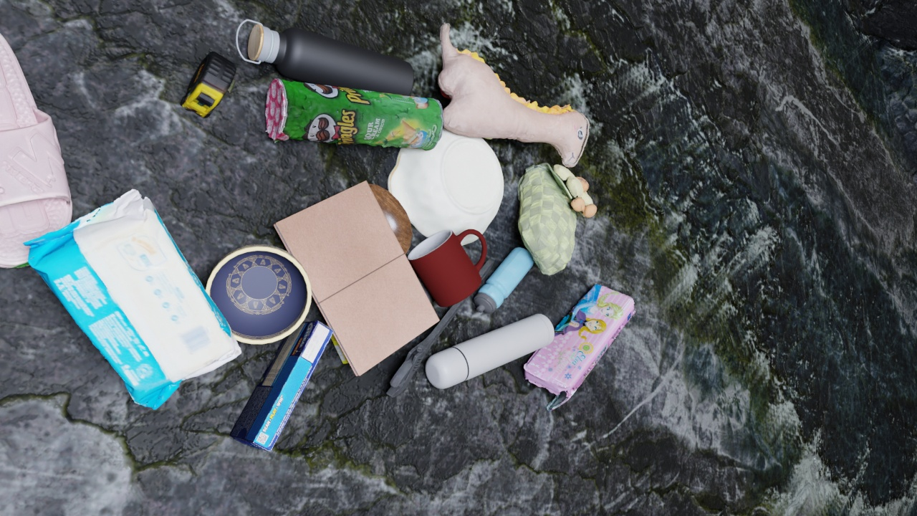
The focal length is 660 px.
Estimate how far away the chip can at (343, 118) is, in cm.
84.0
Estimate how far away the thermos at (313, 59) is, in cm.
83.8
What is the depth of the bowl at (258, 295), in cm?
75.0
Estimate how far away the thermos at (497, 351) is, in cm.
96.8
